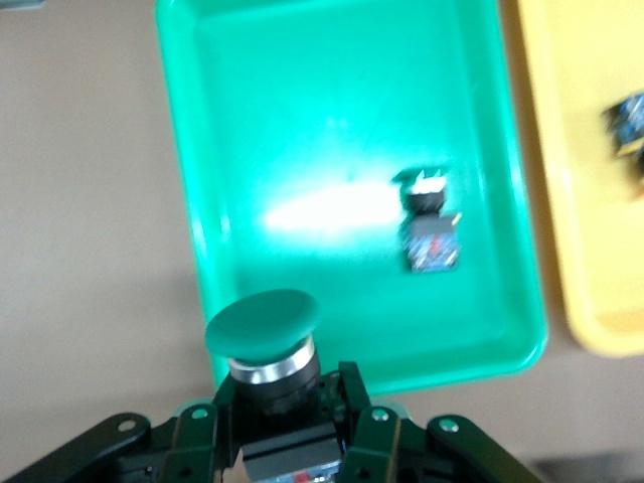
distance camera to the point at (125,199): 31.4 cm
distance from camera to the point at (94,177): 31.4 cm
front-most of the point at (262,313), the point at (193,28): The point at (262,313)
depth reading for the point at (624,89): 31.0 cm
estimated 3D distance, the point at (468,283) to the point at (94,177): 31.5 cm
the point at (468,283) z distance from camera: 31.3 cm
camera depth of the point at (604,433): 31.3 cm
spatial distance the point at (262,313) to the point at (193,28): 27.3 cm
